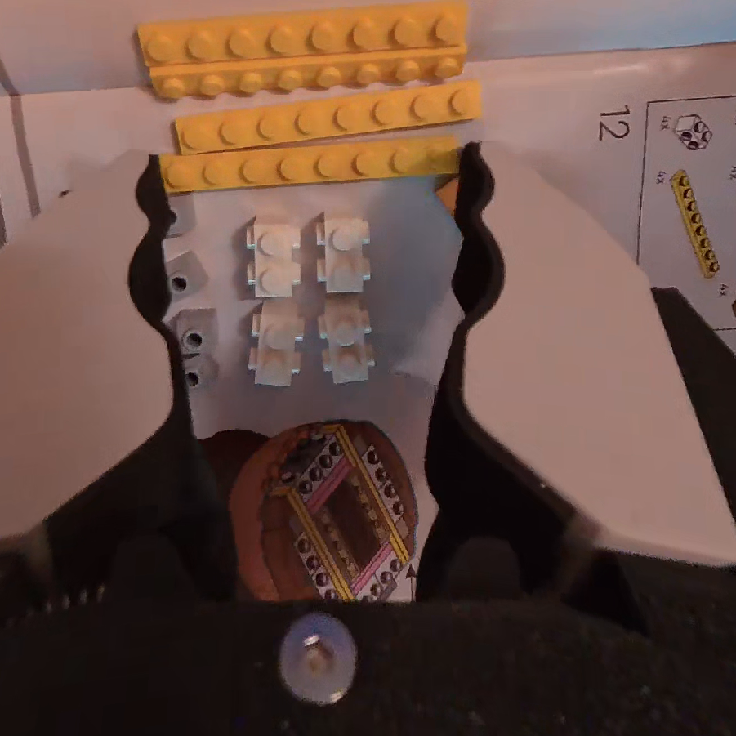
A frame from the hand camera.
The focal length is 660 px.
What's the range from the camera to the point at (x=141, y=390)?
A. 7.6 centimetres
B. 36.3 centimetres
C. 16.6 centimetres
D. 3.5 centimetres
A
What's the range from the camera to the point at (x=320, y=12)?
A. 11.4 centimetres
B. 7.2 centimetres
A
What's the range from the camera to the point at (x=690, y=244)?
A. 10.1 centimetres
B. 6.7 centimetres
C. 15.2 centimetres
C
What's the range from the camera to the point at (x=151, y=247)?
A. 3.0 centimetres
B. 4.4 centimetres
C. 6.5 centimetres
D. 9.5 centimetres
D
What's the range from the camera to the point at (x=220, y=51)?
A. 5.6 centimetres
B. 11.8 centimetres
B
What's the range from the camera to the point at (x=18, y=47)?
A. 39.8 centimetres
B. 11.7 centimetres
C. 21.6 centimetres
B
